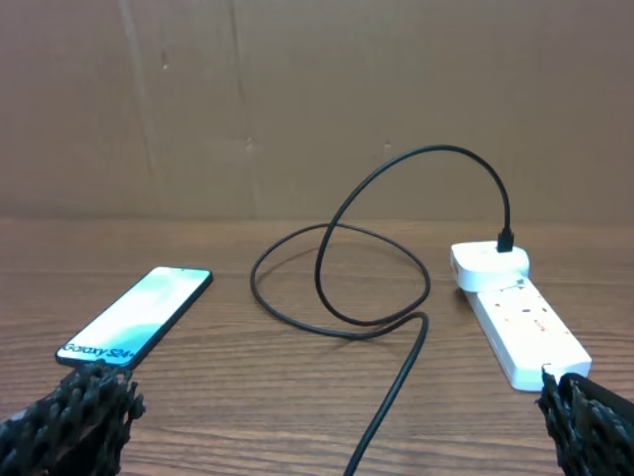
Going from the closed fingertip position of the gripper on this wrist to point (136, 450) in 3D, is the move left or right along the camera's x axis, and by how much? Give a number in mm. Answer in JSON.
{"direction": "left", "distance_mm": 129}

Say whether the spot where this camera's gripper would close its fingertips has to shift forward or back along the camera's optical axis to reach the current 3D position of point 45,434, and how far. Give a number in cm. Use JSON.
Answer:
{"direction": "back", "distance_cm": 2.4}

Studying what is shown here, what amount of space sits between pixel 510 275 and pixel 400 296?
112 millimetres

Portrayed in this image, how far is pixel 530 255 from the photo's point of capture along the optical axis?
20.12 inches

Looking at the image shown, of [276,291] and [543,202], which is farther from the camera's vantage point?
[543,202]

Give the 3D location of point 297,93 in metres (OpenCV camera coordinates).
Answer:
(-0.025, -0.191, 0.569)

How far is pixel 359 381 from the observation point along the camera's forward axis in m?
0.34

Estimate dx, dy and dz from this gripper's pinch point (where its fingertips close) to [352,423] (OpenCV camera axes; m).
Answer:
(0.019, 0.099, 0.213)

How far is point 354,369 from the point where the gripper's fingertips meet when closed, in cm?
27.4

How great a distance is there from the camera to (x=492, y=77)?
0.53 meters

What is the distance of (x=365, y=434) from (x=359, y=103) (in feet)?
1.38

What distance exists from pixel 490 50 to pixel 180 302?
1.530 ft

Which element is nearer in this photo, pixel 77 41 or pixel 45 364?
pixel 45 364

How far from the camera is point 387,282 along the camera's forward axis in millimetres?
473

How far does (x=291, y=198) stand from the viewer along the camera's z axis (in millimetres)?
637

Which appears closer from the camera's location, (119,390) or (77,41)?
(119,390)

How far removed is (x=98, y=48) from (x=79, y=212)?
0.834 feet

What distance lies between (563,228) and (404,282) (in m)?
0.28

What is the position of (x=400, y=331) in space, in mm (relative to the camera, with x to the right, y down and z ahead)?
(79, 87, 398)

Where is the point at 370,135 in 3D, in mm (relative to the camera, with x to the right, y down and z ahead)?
(74, -139, 580)

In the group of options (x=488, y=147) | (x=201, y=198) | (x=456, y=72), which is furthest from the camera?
(x=201, y=198)

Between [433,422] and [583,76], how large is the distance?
46.7cm

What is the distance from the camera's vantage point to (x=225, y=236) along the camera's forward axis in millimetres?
609

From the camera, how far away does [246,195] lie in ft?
2.11

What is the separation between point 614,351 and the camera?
0.35 meters

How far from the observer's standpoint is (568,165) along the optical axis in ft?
1.84

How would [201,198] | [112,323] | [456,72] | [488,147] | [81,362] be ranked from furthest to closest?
[201,198] → [488,147] → [456,72] → [112,323] → [81,362]
